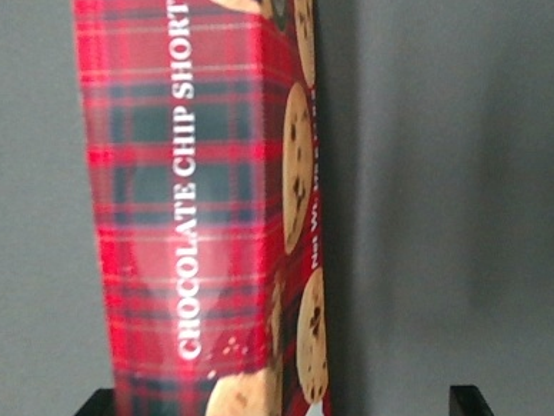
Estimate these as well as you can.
How far off is pixel (376, 335) from whoever took this picture? [mm] A rough figure will do. Just the number. 207
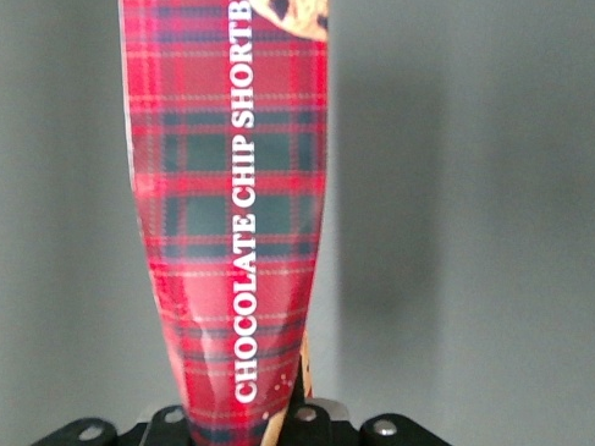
How far off is pixel (27, 82) from whoever took this picture? [mm] A rough figure will do. Just the number. 356
